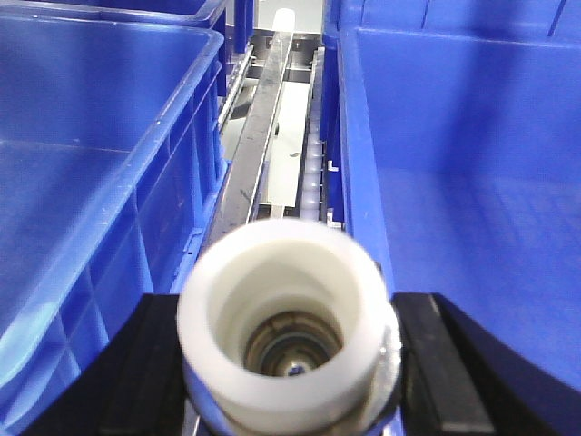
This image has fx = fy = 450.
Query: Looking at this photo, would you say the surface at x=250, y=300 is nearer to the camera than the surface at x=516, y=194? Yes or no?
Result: Yes
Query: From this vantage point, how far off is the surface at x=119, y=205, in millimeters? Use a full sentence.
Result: The distance from the camera to the surface at x=119, y=205 is 242 millimeters.
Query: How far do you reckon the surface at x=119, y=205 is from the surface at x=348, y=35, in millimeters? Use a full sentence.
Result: A string stretched from the surface at x=119, y=205 to the surface at x=348, y=35 would measure 300 millimeters.
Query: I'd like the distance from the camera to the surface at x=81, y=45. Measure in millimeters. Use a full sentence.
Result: From the viewpoint of this photo, the surface at x=81, y=45 is 475 millimeters away.
